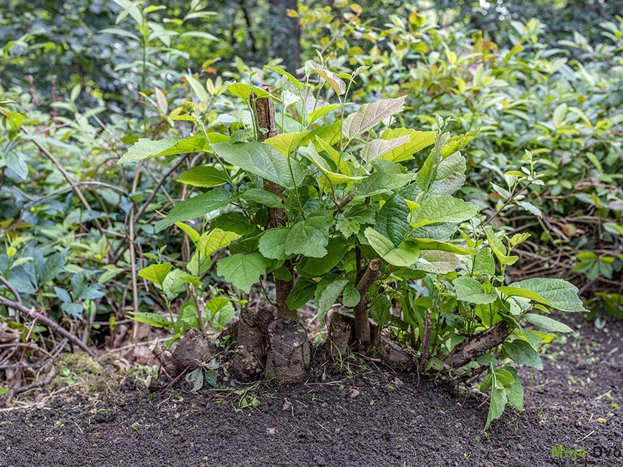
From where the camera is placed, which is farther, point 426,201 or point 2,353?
point 2,353

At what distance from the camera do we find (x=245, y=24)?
652 cm

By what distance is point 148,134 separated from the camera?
2.37 m

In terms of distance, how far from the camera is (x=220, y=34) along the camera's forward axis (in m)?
6.61

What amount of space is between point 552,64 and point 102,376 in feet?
9.09

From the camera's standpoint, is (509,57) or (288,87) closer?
(288,87)

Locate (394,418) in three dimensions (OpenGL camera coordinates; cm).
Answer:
(20, -45, -135)

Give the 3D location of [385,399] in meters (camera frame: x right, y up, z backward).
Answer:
(0.19, -0.42, -1.40)

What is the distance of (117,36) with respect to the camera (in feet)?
13.7

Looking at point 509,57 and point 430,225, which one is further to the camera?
point 509,57

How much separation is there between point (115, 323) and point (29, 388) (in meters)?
0.42

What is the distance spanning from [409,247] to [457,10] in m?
6.11

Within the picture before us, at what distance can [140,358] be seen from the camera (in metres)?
2.04

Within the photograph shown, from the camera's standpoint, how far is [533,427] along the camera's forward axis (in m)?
1.44

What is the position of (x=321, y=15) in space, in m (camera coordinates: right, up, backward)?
(0.05, 1.11, -2.81)

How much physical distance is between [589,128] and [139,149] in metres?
2.10

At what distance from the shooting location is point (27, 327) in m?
1.78

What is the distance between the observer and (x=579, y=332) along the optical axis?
7.85 feet

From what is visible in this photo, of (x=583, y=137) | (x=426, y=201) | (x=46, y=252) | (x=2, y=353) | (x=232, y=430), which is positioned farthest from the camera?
(x=583, y=137)

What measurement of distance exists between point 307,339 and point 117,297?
1.25 metres

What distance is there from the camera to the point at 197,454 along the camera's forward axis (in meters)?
1.25

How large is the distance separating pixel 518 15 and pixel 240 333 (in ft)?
19.4

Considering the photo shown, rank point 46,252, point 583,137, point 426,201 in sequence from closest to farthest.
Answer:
point 426,201
point 46,252
point 583,137
